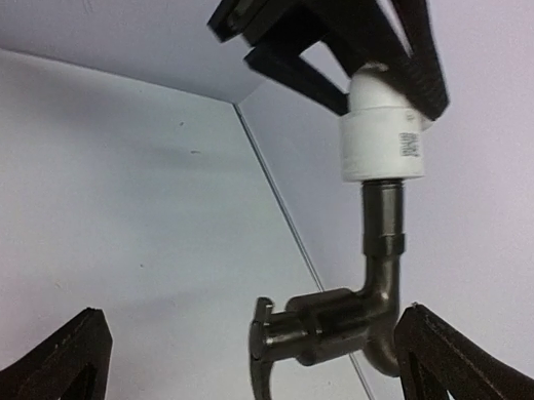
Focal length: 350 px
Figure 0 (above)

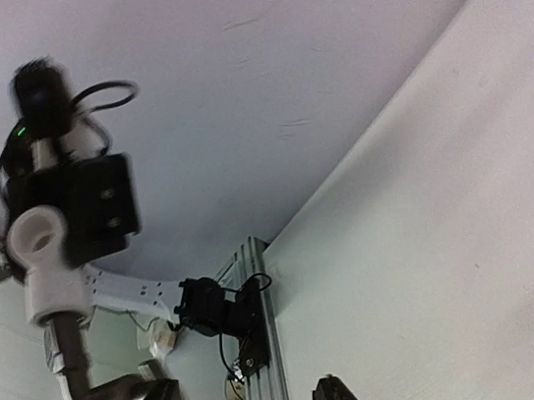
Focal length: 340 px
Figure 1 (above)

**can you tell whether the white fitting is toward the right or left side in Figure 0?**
right

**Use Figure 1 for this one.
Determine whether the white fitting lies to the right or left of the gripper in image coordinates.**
left

